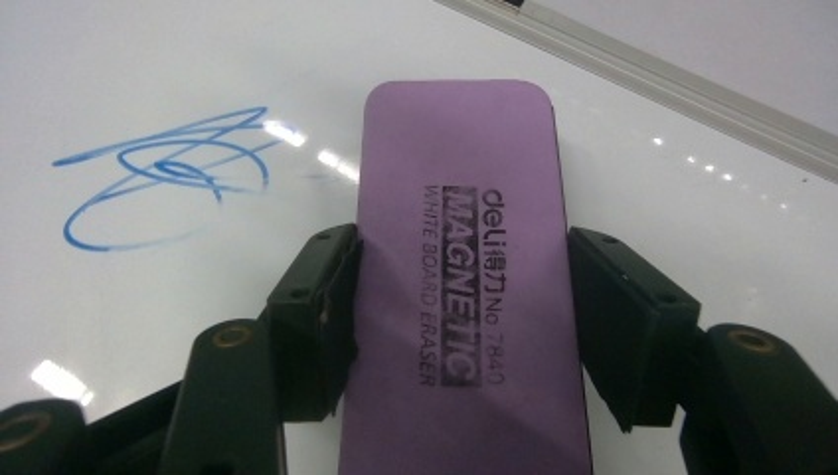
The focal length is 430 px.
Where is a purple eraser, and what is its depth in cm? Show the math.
Pixel: (463, 402)
Endpoints: (360, 278), (568, 278)
Size in the image = 568 - 360 = 208 px
Real size ≈ 4.2 cm
Depth = focal length * real size / size in the image = 430 * 4.2 / 208 = 8.7 cm
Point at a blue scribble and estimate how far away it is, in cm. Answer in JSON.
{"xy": [176, 173], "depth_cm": 13.5}
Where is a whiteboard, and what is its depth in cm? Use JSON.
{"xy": [121, 72], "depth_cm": 14.8}
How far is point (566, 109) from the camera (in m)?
0.147
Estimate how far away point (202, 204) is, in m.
0.132
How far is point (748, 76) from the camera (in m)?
0.168
